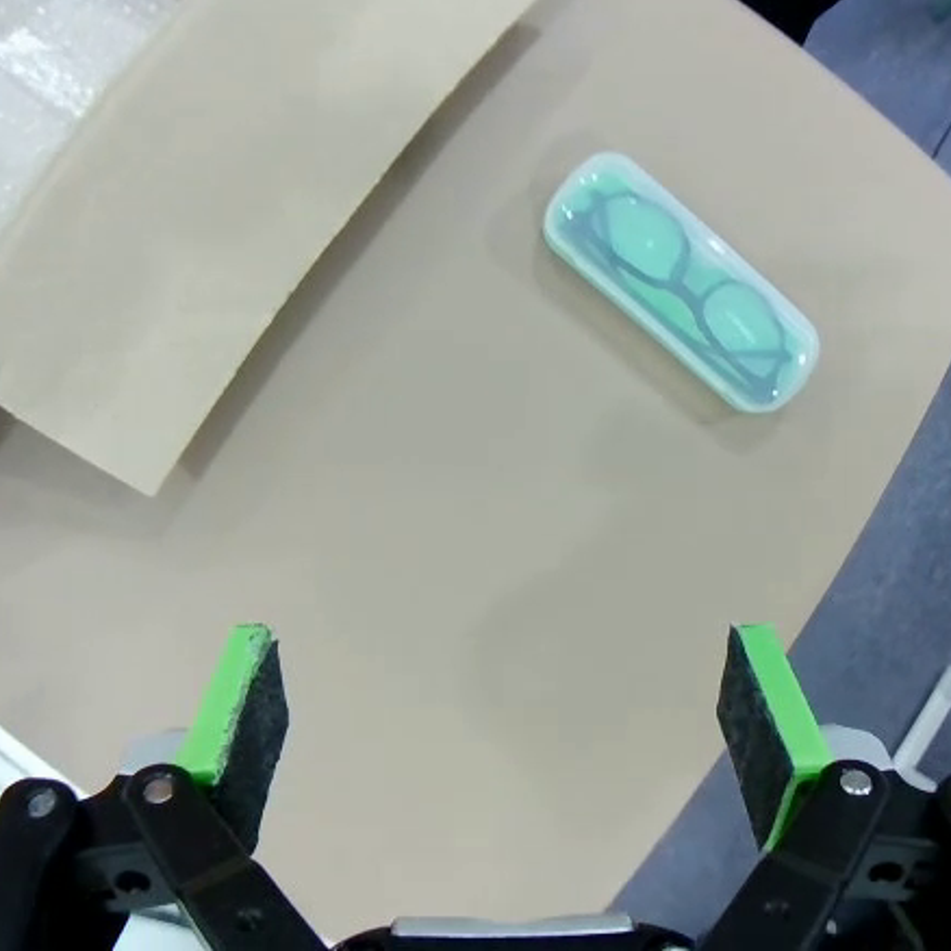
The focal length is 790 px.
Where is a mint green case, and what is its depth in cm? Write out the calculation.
Position in the image: (624, 233)
Opposite edges: (565, 181), (799, 385)
Span in pixels = sqrt((799 - 565)**2 + (385 - 181)**2) = 310 px
Actual span ~ 15.9 cm
Depth = focal length * actual span / span in pixels = 790 * 15.9 / 310 = 40.5 cm
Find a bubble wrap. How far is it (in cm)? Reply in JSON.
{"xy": [24, 22], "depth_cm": 33.8}
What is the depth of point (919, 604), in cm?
144.0
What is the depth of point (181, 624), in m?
0.37
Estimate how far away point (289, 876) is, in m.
0.38
